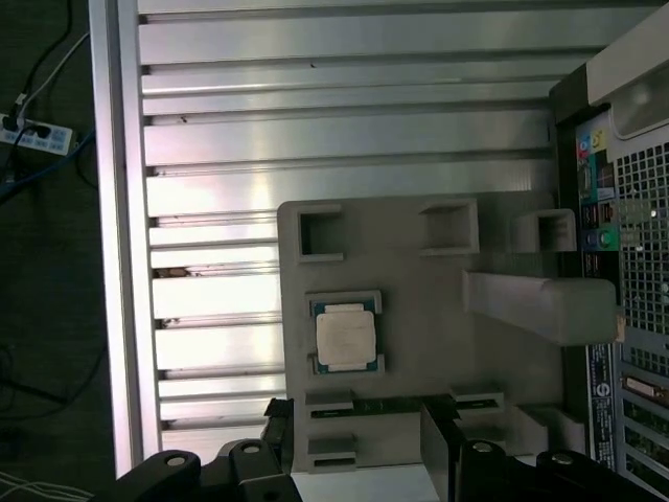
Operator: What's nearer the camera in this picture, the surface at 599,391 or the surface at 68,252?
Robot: surface at 599,391
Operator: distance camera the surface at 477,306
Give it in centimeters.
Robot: 30
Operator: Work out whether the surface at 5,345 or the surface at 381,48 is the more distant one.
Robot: surface at 5,345
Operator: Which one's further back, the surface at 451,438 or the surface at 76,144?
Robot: surface at 76,144
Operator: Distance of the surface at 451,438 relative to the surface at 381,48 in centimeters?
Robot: 30
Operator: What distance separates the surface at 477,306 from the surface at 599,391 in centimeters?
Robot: 12
